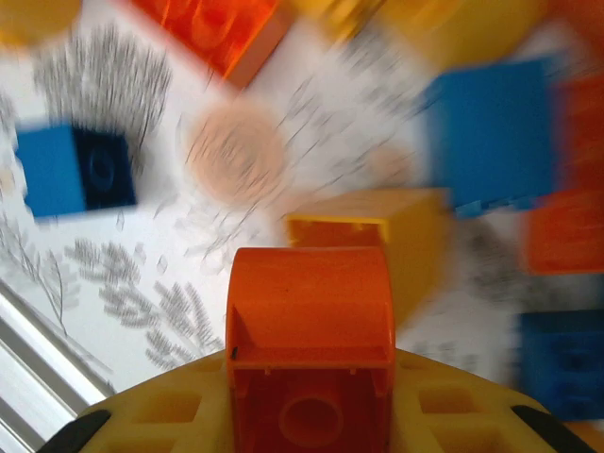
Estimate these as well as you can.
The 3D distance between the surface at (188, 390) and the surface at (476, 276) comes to 4.4 inches.
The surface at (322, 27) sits 4.9 inches from the camera.
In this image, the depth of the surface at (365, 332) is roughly 2.6 inches.
